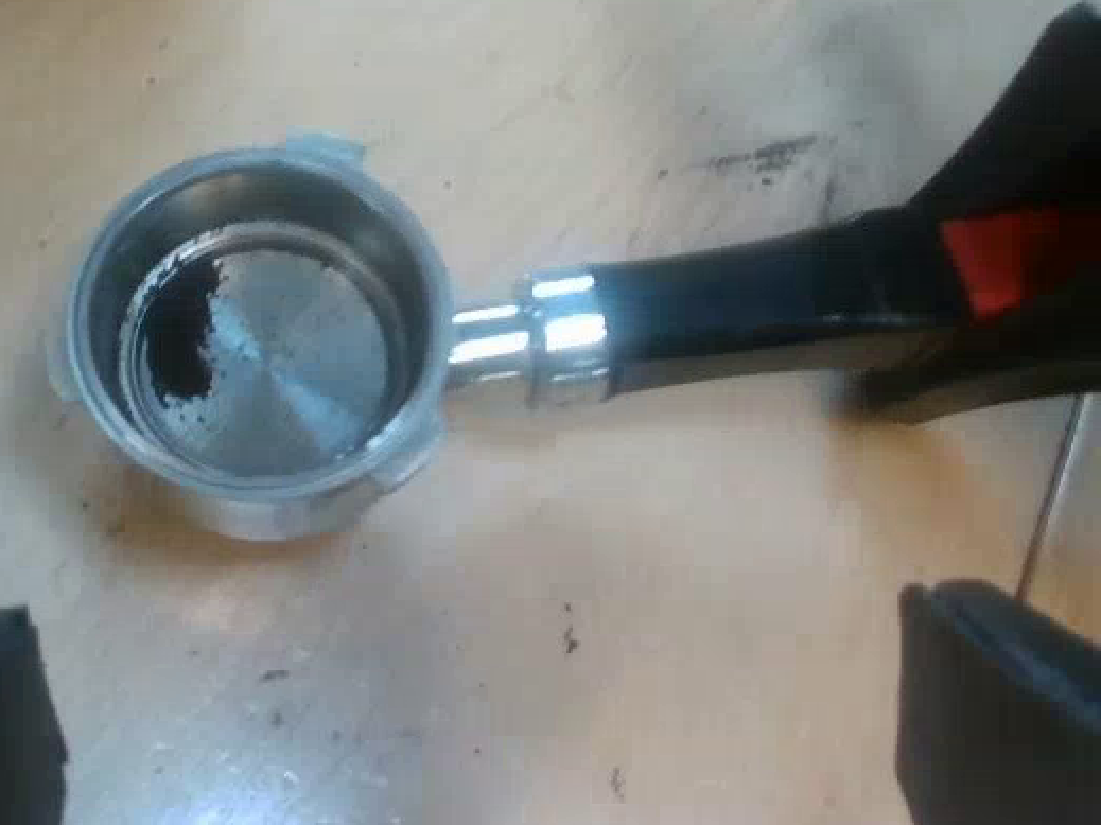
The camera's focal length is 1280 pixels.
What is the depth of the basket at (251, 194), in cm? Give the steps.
Actual size ≈ 6.2 cm
Edge pixels: (127, 459), (410, 212)
Size in pixels = √((410 - 127)² + (459 - 212)²) = 376 px
Distance = focal length · actual size / size in pixels = 1280 · 6.2 / 376 = 21.1 cm
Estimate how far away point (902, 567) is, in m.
0.269
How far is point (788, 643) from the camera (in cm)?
25.4
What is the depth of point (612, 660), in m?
0.241
